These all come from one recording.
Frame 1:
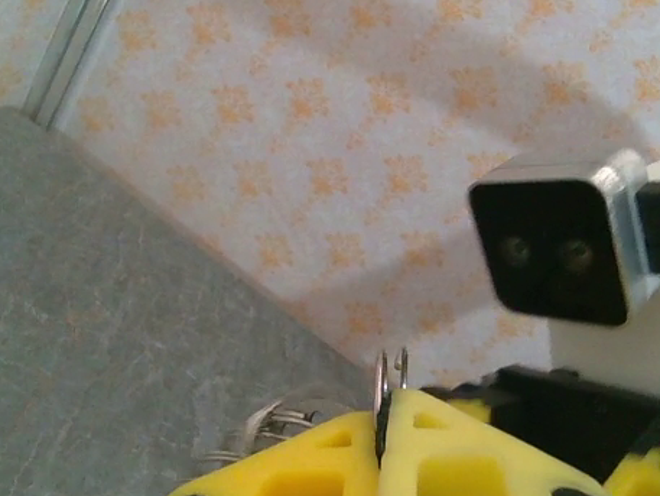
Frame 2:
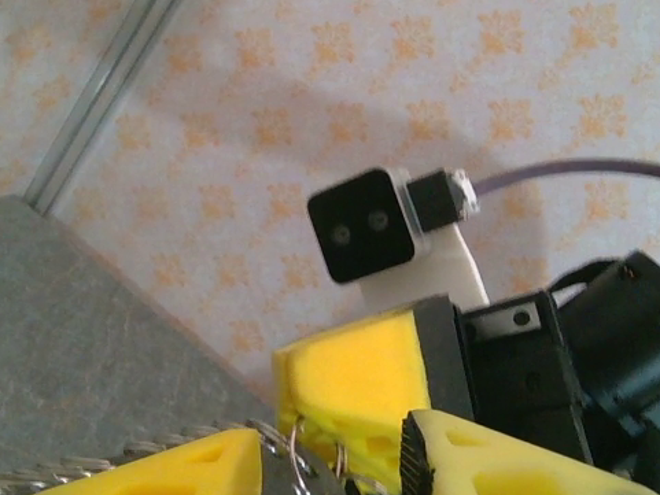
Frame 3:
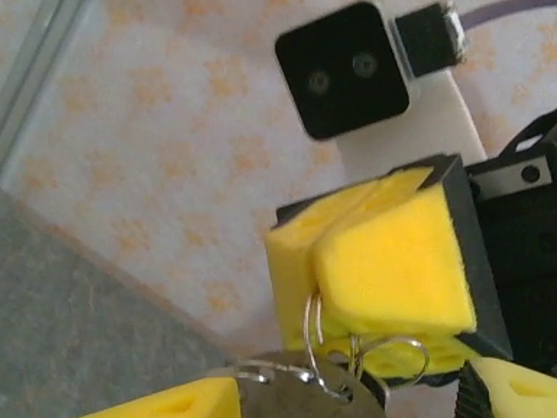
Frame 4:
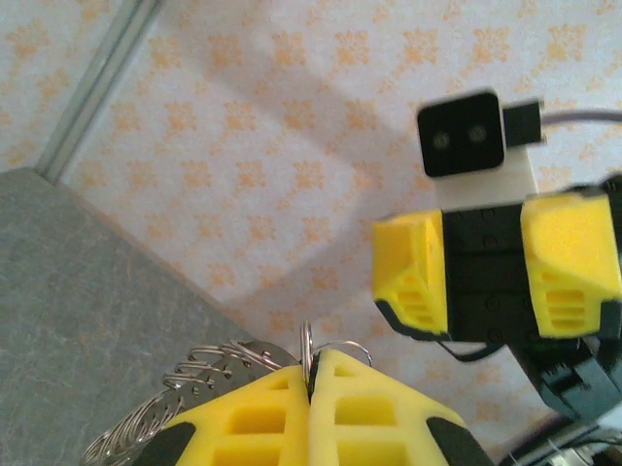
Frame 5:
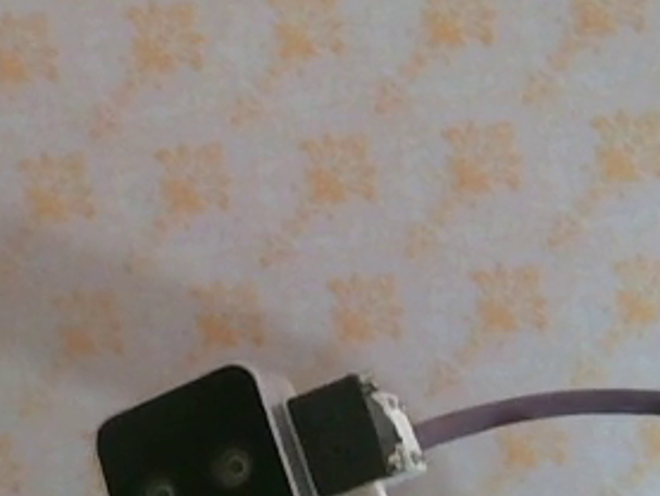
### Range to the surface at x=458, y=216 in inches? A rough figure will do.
25

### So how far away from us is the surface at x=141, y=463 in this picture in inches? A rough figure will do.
8

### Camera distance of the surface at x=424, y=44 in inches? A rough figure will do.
25

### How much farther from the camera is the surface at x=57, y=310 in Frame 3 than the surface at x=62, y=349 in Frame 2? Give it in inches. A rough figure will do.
3

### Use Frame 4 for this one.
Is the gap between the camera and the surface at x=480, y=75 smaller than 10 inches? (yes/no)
no

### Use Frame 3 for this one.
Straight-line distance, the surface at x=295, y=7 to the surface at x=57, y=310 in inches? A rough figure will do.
17

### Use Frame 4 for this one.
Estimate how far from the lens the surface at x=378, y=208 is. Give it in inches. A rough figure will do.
25

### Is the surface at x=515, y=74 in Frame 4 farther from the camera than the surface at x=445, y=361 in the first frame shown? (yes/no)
no

